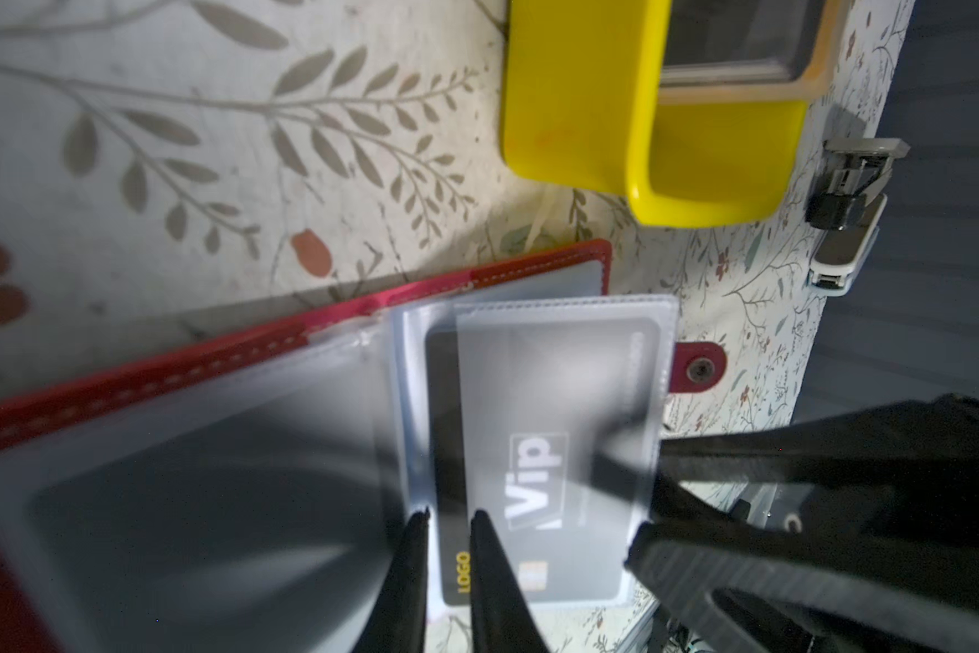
How much more must the gripper move forward for its fingers to be level with the yellow tray @ (578, 103), in centimetres? No need to be exact.
2
Current distance from fingertips to the stapler @ (842, 219), in centimetres? No need to be exact.
37
How far are the tips of the gripper jaws from the red card holder @ (146, 379), in centimetres? No need to be exact.
7
Can you confirm the jaws are lined up with the yellow tray @ (578, 103) to within 3.8 cm? Return a boolean.
false
